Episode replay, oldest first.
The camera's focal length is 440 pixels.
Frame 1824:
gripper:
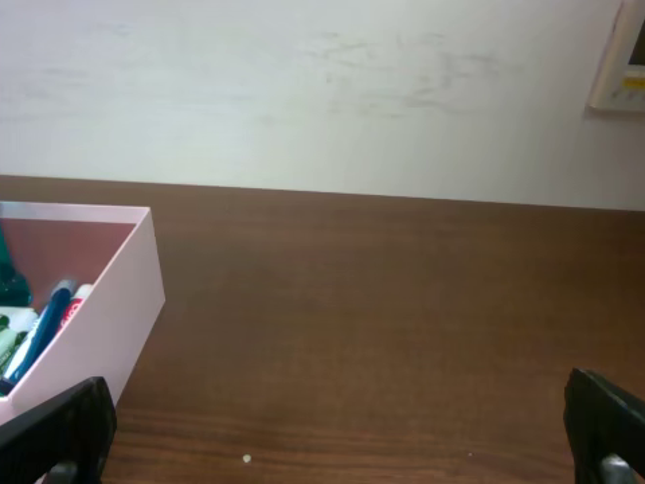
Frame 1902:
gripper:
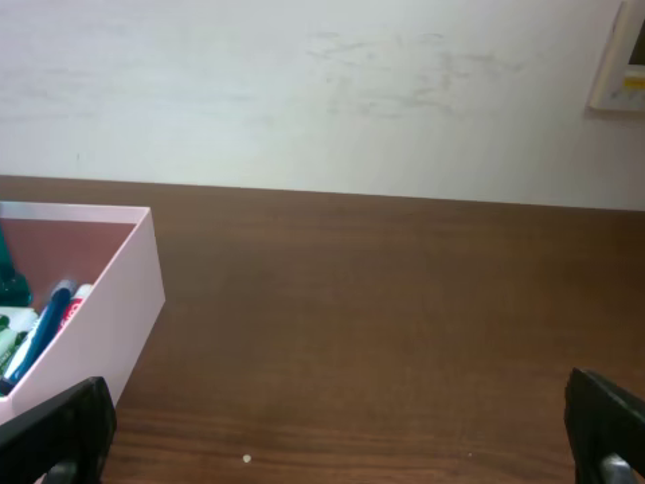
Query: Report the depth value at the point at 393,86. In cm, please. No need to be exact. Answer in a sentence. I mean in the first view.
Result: The camera is separated from the point at 393,86 by 55 cm.
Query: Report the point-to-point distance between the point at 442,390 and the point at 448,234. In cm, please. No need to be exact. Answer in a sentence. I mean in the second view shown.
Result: Going straight from the point at 442,390 to the point at 448,234 covers 25 cm.
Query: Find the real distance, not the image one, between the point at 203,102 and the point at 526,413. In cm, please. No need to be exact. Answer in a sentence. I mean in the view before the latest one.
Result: Taking depth into account, the point at 203,102 and the point at 526,413 are 50 cm apart.
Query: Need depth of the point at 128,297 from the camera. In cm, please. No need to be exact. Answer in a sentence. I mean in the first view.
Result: The range from the camera to the point at 128,297 is 31 cm.
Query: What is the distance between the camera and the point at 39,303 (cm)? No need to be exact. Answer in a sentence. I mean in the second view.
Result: The depth of the point at 39,303 is 38 cm.
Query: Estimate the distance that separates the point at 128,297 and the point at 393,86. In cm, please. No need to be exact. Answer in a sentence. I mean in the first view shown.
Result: The point at 128,297 and the point at 393,86 sit about 41 cm from each other.
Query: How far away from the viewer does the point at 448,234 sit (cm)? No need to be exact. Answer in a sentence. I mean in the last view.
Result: Seen from the camera, the point at 448,234 lies at a depth of 53 cm.
